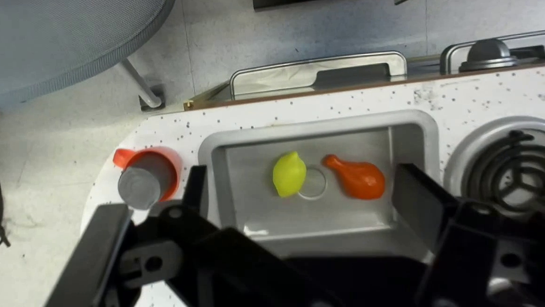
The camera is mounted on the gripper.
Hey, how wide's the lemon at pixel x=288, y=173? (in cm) around 4.2 cm
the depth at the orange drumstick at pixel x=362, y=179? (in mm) around 398 mm
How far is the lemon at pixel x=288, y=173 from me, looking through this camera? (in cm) around 39.7 cm
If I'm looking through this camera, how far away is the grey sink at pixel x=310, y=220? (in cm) around 44.2 cm
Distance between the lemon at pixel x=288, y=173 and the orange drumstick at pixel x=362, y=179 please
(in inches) around 3.4 in
